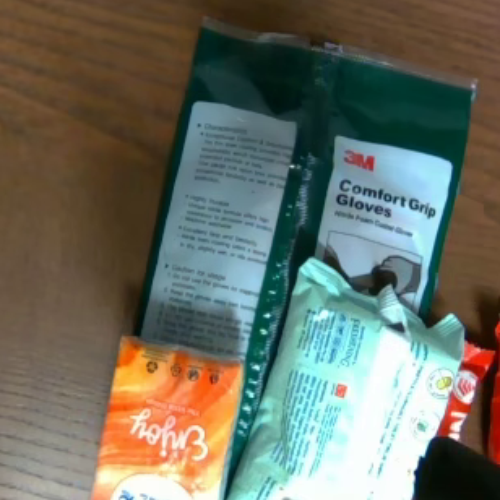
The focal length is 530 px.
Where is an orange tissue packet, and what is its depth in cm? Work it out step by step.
Pixel: (163, 460)
Opposite edges: (104, 432), (228, 456)
Size in pixels = √((228 − 104)² + (456 − 432)²) = 126 px
Real size ≈ 5.0 cm
Distance = focal length × real size ÷ size in pixels = 530 × 5.0 ÷ 126 = 21.0 cm
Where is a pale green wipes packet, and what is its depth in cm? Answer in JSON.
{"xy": [364, 367], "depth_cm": 21.5}
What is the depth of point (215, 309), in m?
0.240
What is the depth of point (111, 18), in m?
0.258
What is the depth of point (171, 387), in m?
0.206
